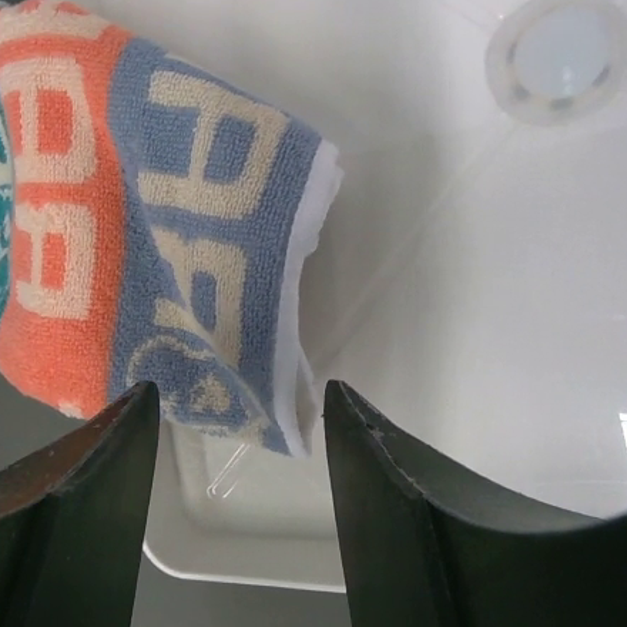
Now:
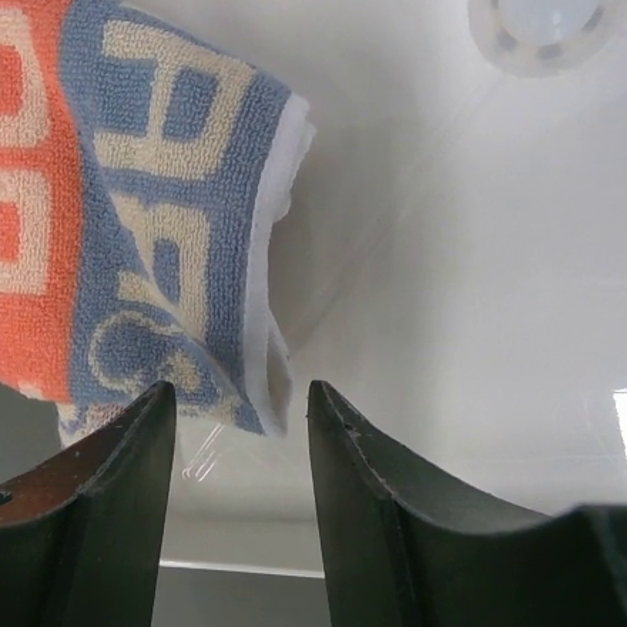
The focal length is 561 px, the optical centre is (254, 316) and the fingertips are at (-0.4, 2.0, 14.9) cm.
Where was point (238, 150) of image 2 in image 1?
[274, 192]
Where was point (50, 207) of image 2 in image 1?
[94, 238]
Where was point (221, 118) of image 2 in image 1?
[258, 163]
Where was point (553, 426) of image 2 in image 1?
[563, 450]
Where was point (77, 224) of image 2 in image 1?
[119, 254]
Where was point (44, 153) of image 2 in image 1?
[91, 188]
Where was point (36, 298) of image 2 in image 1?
[78, 323]
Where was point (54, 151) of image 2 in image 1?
[100, 187]
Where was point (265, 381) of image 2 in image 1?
[293, 405]
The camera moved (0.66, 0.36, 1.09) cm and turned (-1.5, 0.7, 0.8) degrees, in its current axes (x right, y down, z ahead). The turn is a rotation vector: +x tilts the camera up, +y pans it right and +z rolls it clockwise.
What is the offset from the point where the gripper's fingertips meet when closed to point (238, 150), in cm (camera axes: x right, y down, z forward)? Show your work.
In image 1: (274, 192)
Lens distortion: small
With the camera's turn undone = (274, 192) rotated by (1.5, -0.7, -0.8) degrees = (265, 176)
Parallax in x = 265 − 238 = 27 px
Pixels from centre = 265 − 254 = 11 px
Depth = (focal length × move right − pixels from centre × move ahead) / parallax = (561 × 0.66 − 11 × 1.09) / 27 = (370.26 − 11.99) / 27 = 358.27 / 27 = 13.3 cm
Right of the camera = (x − centre x) × depth / focal length = (238 − 254) × 13.3 / 561 = -0.4 cm
Down from the camera = (y − centre y) × depth / focal length = (150 − 316) × 13.3 / 561 = -3.9 cm
Offset = (right, down, depth) − fingertips = (-0.4, -3.9, 13.3) − (-0.4, 2.0, 14.9) = (0.0, -5.9, -1.6) cm
Between the fingers? no
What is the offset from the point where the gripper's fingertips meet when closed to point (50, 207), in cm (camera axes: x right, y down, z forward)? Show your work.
In image 1: (94, 238)
Lens distortion: small
With the camera's turn undone = (94, 238) rotated by (1.5, -0.7, -0.8) degrees = (85, 225)
Parallax in x = 85 − 50 = 35 px
Pixels from centre = 85 − 254 = -169 px
Depth = (focal length × move right − pixels from centre × move ahead) / parallax = (561 × 0.66 − (-169) × 1.09) / 35 = (370.26 − (-184.21)) / 35 = 554.47 / 35 = 15.8 cm
Right of the camera = (x − centre x) × depth / focal length = (50 − 254) × 15.8 / 561 = -5.7 cm
Down from the camera = (y − centre y) × depth / focal length = (207 − 316) × 15.8 / 561 = -3.1 cm
Offset = (right, down, depth) − fingertips = (-5.7, -3.1, 15.8) − (-0.4, 2.0, 14.9) = (-5.3, -5.1, 0.9) cm
Between the fingers? no
